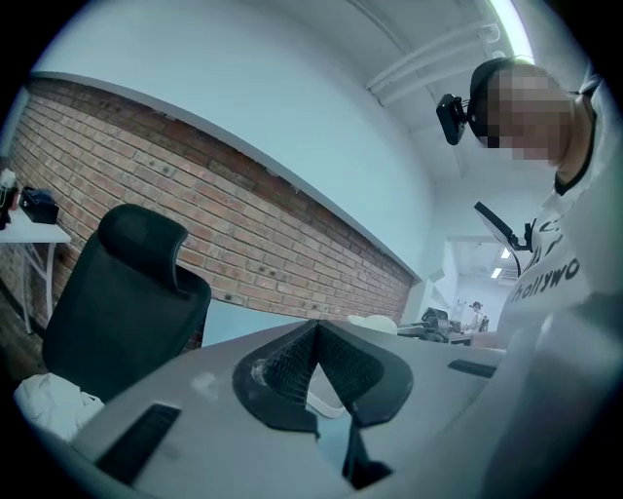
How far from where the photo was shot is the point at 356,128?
2.820 ft

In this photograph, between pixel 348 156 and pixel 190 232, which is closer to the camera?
pixel 190 232

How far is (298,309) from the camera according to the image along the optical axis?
0.836 metres

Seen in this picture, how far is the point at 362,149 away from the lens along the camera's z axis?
2.933 ft

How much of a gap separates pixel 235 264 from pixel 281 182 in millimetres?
482

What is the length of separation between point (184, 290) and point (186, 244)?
0.312 metres

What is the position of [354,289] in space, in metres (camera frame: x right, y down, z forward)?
(0.321, 0.322, 1.105)

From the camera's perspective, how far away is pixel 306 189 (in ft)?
2.402

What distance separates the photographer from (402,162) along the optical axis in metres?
1.247

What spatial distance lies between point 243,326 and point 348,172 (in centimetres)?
94.7

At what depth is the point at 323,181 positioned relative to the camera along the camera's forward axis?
28.53 inches

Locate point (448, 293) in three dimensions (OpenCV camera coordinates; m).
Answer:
(3.342, 1.122, 2.822)

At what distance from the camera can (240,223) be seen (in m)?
0.645

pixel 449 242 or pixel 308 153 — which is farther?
pixel 449 242

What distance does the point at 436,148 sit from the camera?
4.696 feet

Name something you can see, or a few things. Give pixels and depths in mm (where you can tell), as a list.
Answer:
- brick wall [254,235]: 684 mm
- white cloth [44,403]
- blue table [236,321]: 498 mm
- black office chair [122,293]

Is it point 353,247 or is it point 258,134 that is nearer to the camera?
point 258,134

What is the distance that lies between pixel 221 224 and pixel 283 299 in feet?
1.643
